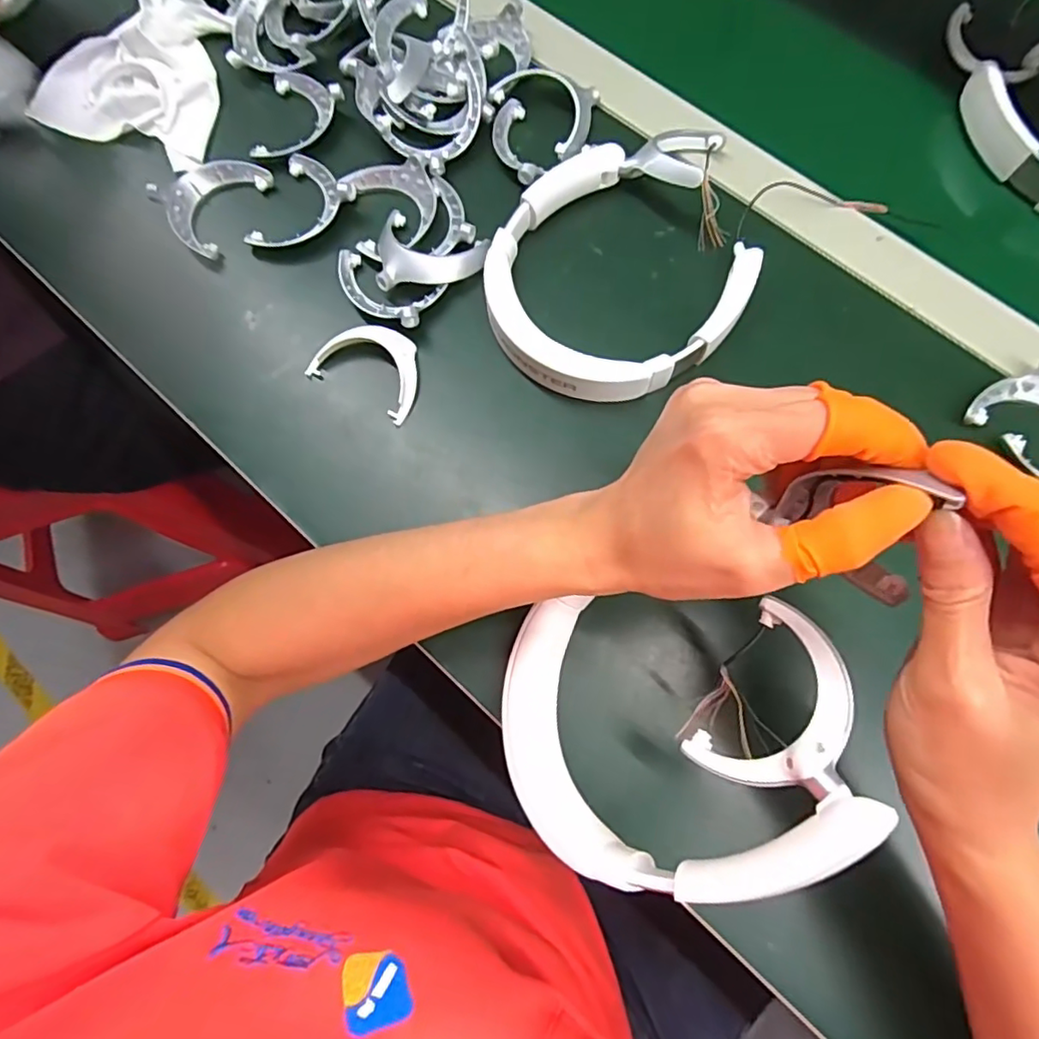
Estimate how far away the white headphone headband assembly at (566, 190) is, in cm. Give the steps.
Opposite edges: (483, 267), (762, 267)
Physical size ≈ 17.0 cm
Size in pixels = 762 − 483 = 279 px
Focal length ≈ 590 px
Depth = focal length × physical size / size in pixels = 590 × 17.0 / 279 = 35.9 cm
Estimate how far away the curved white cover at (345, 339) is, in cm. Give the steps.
Opposite edges: (317, 351), (413, 404)
Physical size ≈ 6.7 cm
Size in pixels = √((413 − 317)² + (404 − 351)²) = 110 px
Depth = focal length × physical size / size in pixels = 590 × 6.7 / 110 = 35.9 cm
